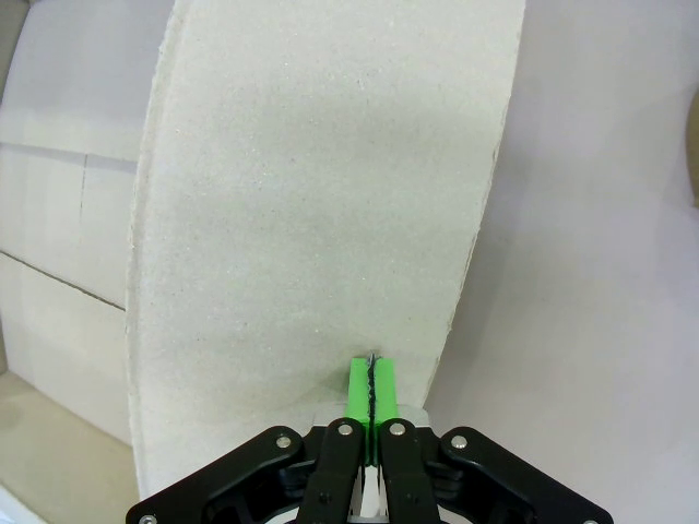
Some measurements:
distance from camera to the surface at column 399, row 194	119 millimetres
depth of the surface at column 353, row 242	122 millimetres
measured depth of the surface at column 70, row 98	205 millimetres
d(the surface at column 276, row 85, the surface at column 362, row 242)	54 millimetres
